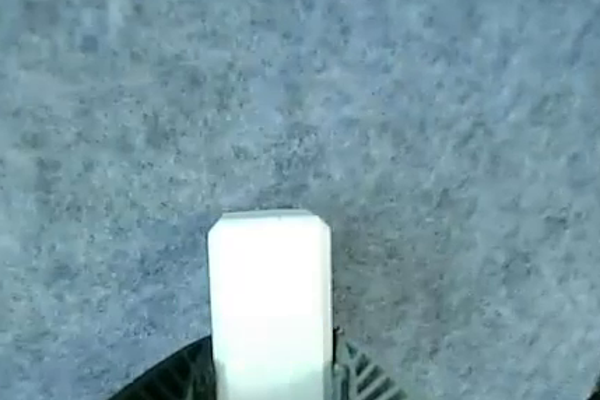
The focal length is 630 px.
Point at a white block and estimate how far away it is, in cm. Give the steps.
Position in the image: (269, 256)
Edges: (214, 359), (331, 357)
Size in pixels = √((331 - 214)² + (359 - 357)²) = 117 px
Real size ≈ 2.2 cm
Depth = focal length × real size / size in pixels = 630 × 2.2 / 117 = 11.8 cm
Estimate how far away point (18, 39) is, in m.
0.112
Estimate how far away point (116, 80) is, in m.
0.118
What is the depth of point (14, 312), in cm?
13.8
